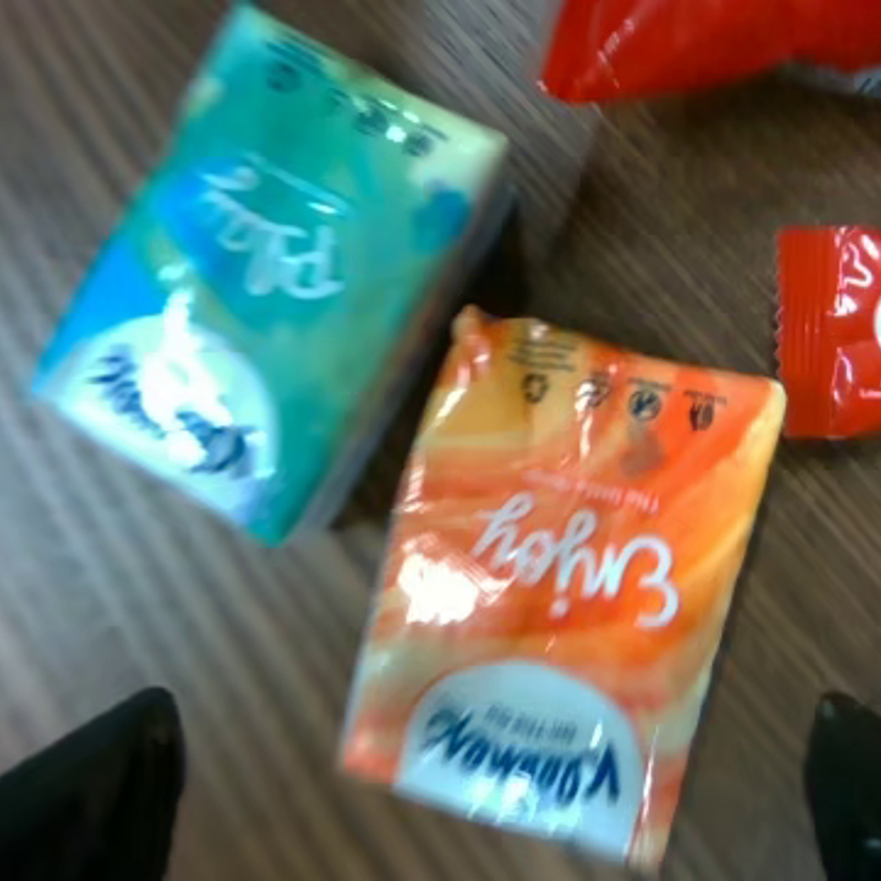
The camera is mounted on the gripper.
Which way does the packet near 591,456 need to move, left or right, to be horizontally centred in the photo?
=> left
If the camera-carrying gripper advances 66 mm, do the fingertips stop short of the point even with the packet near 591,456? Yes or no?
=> no
